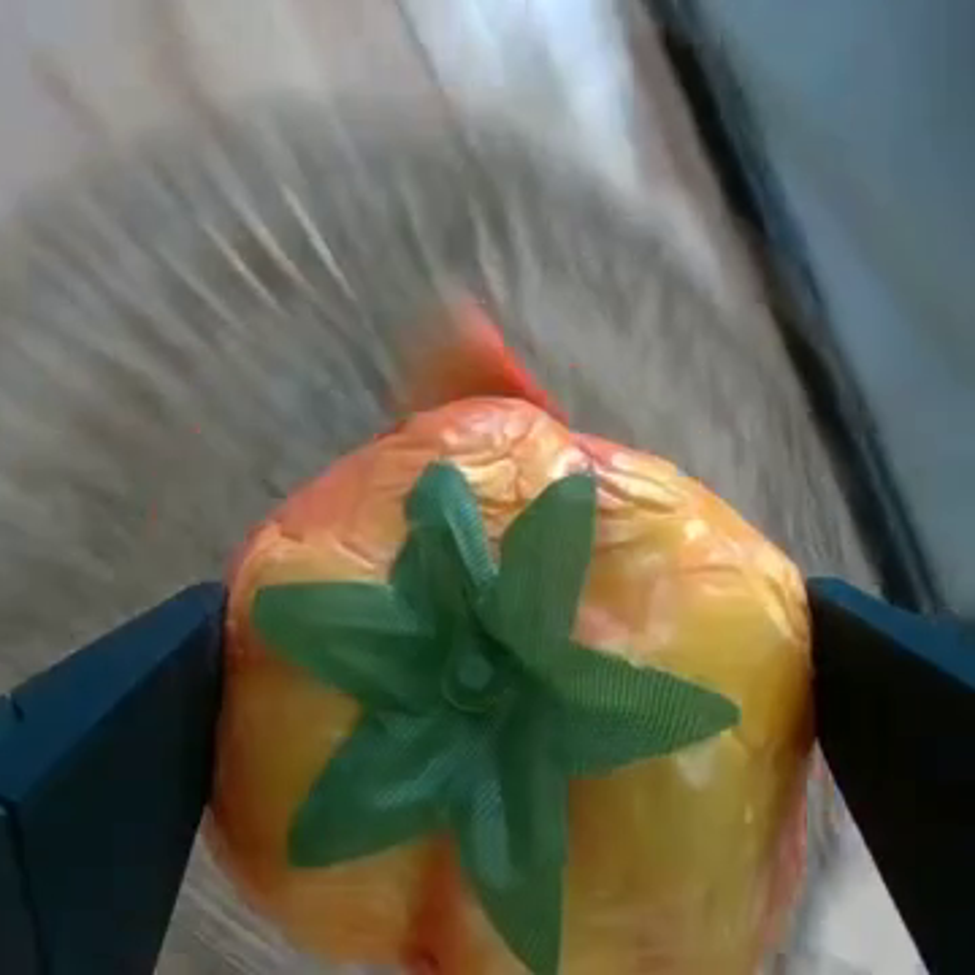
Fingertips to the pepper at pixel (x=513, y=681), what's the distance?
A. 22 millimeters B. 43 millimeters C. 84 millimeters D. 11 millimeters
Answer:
A.
